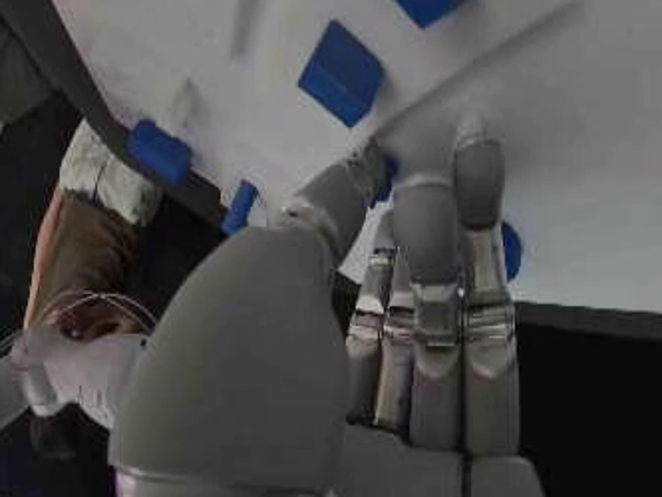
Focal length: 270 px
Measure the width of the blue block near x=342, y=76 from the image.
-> 1.9 cm
